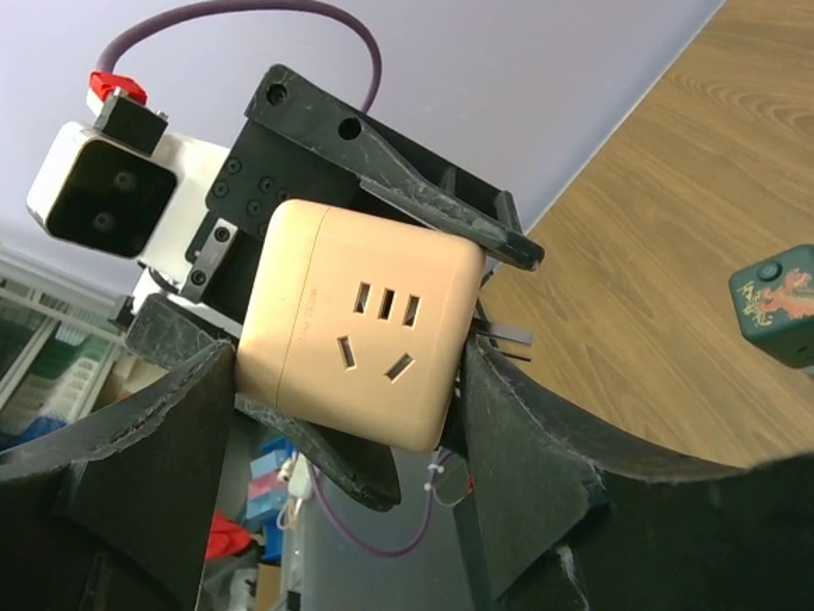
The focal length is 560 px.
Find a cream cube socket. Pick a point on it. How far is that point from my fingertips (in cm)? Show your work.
Where the fingertips would meet: at (348, 350), depth ~ 14.9 cm
Cream cube socket: at (357, 323), depth ~ 14.1 cm
Ahead = object depth - fingertip depth = 14.1 - 14.9 = -0.8 cm
Right of the fingertips ~ 0.3 cm
Down from the fingertips ~ -0.8 cm
Total distance = sqrt(ahead**2 + right**2 + down**2) = sqrt((-0.8)**2 + 0.3**2 + (-0.8)**2) = 1.2 cm
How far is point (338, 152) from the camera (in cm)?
18.4
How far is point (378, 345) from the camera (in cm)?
14.0
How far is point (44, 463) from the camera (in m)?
0.071
